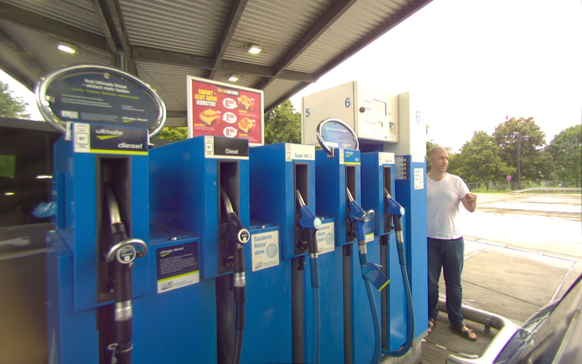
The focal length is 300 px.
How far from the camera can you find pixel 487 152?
47.5 meters

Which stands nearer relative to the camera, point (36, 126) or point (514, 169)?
point (36, 126)

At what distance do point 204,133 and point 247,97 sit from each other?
305 millimetres

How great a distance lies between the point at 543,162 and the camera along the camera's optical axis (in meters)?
47.6

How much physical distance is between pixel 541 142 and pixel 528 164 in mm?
3577

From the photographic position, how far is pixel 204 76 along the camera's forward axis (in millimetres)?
1458

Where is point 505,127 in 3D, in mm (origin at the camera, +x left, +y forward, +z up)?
(-35763, 49298, 8098)

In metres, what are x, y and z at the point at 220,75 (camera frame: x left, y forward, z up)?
(0.29, 1.30, 0.43)

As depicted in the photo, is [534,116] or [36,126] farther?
[534,116]

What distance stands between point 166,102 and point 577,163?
213ft

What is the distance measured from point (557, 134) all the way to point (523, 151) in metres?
7.75

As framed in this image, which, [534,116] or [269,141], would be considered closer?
[269,141]

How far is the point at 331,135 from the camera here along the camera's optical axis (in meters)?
1.77

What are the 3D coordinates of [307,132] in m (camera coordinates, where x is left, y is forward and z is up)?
(-0.11, 1.58, 0.23)

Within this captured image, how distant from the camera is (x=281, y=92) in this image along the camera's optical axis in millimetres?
1546

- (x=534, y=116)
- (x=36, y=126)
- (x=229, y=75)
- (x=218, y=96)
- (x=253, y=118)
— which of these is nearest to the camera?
(x=229, y=75)

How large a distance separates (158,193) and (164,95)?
4.05ft

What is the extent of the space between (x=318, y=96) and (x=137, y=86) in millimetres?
1412

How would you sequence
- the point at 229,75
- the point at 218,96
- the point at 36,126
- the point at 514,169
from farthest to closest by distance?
the point at 514,169, the point at 36,126, the point at 218,96, the point at 229,75

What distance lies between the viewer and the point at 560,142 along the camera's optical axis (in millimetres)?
50185

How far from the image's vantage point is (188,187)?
218cm

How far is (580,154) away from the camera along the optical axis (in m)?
46.8

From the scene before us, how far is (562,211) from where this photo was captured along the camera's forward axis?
1497 cm
